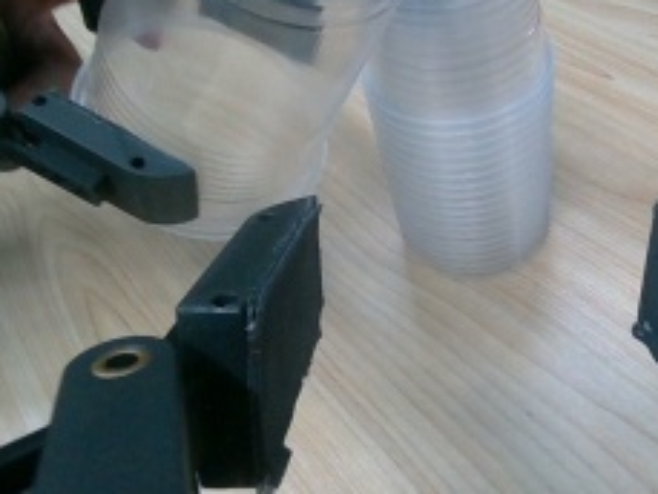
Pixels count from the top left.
What's the z-distance of the cup at [231, 47] from the camera? (in mm)
approximately 121mm
Is point [530, 288] farther from the camera than point [530, 24]? (yes/no)
yes
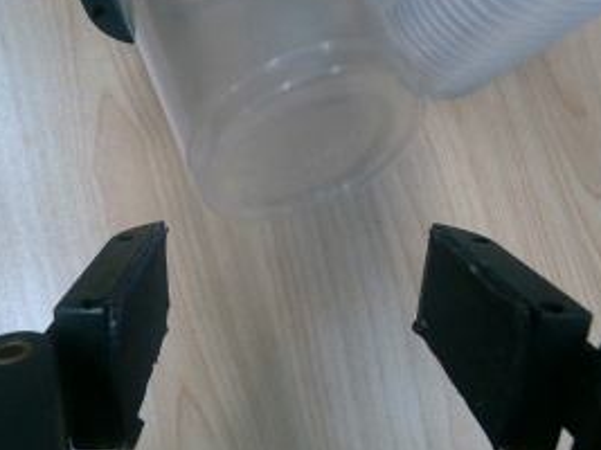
What's the z-distance of point [115, 145] from the camera? (in mm)
approximately 200mm
Is point [219, 410] farther from the camera than point [478, 248]? (yes/no)
yes
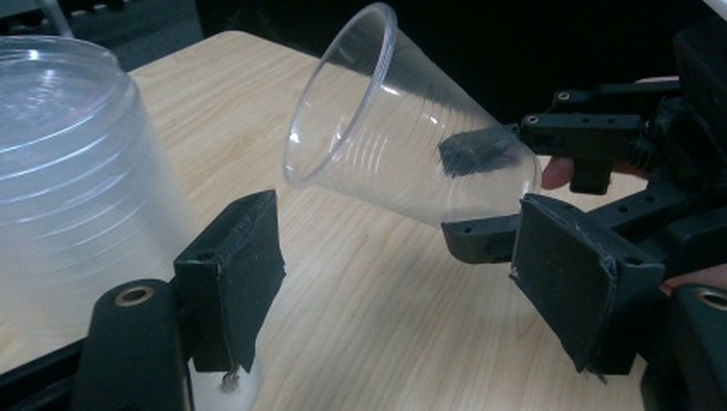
What's the z-distance of the cup at [386, 129] from the camera? (in mm)
approximately 119mm
Is point [588, 237] farther from the camera than point [343, 302]? (yes/no)
no
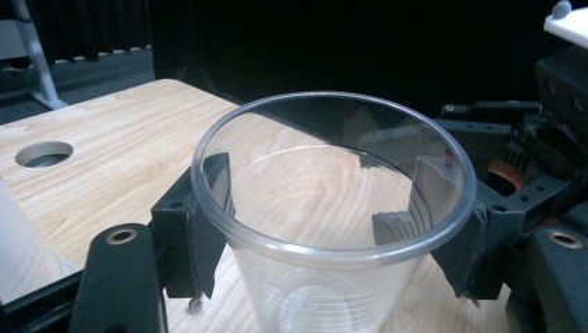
What's the z-distance of point [129, 250] from the camera? (in mm)
approximately 63mm
Is point [380, 160] farther from the camera than point [563, 82]? (yes/no)
no
